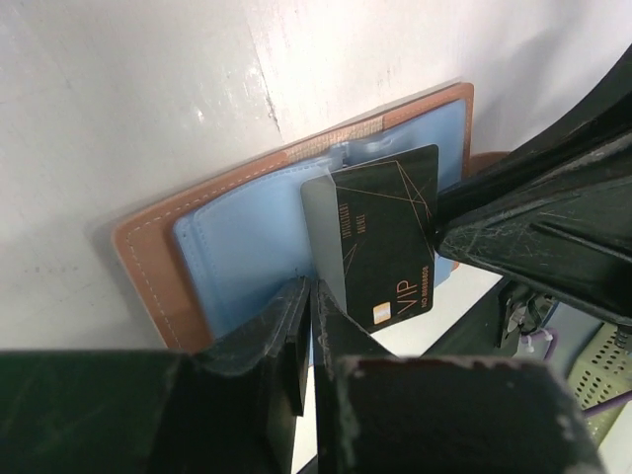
Q: The pocketed dark card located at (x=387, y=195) sits on which side of the fingers, left or right?
Options: left | right
A: right
